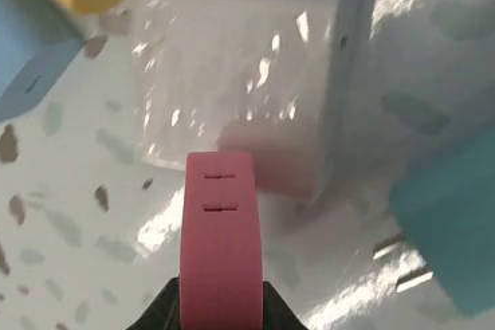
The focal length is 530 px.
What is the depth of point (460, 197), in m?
0.127
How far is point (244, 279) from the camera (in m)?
0.109
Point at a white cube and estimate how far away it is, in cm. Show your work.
Pixel: (244, 82)
Opposite edges: (132, 46), (337, 94)
Apparent size = √((337 − 132)² + (94 − 46)²) = 211 px
Actual size ≈ 5.7 cm
Distance from the camera = focal length × actual size / apparent size = 530 × 5.7 / 211 = 14.3 cm
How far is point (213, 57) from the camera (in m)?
0.135
